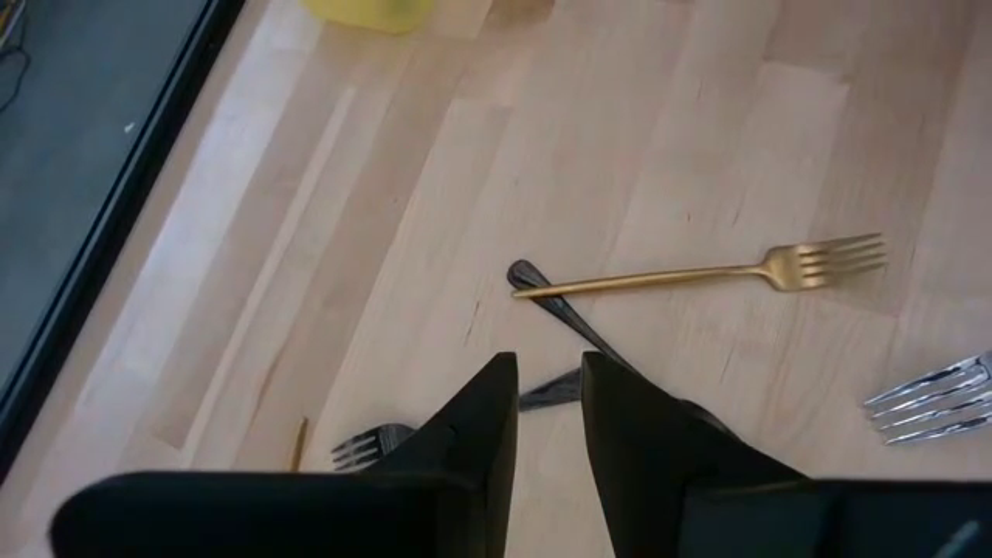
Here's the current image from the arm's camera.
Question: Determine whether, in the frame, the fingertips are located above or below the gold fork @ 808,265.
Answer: Below.

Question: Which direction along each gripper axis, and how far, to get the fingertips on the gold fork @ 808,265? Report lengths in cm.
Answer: Right: 14.8 cm, then down: 2.3 cm, then forward: 14.9 cm.

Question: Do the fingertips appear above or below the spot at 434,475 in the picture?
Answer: Above.

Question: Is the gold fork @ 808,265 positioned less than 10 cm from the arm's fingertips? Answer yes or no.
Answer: No.

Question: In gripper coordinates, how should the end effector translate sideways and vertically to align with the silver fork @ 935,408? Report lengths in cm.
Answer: Right: 17.9 cm, then down: 6.9 cm.

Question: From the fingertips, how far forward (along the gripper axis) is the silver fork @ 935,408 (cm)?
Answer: 8.9 cm.

